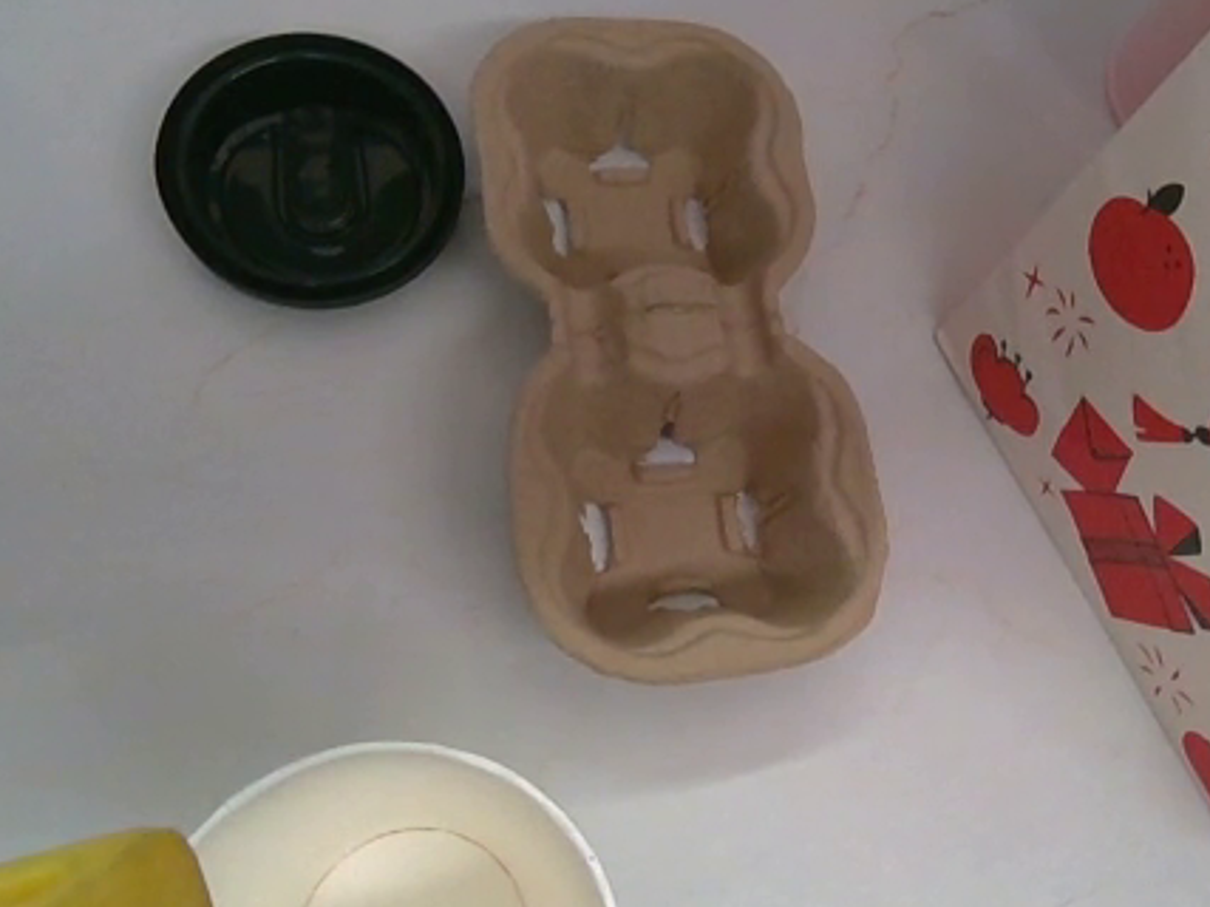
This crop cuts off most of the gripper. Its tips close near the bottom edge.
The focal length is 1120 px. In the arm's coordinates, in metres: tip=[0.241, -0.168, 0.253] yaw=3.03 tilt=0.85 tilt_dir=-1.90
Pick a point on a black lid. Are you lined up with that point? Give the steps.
Black lid: pixel (310, 160)
Where the gripper would land if lowered straight down: (596, 898)
Gap right in the image ≈ -0.092 m
Gap up in the image ≈ 0.223 m
Image right, in the arm's axes = (cos(yaw), sin(yaw)) = (cos(3.03), sin(3.03)) = (-0.994, 0.111)
Image up, in the arm's axes = (-sin(yaw), cos(yaw)) = (-0.111, -0.994)
Move = gap right × image right + gap up × image up = -0.092 × (-0.994, 0.111) + 0.223 × (-0.111, -0.994) = (0.067, -0.232) m
Target = tip + move = (0.241, -0.168) + (0.067, -0.232) = (0.308, -0.400) m
Distance to move = √(0.067² + (-0.232)²) = 0.241 m
Lined up (within 0.02 m)? 0.241 ≥ 0.02, so no
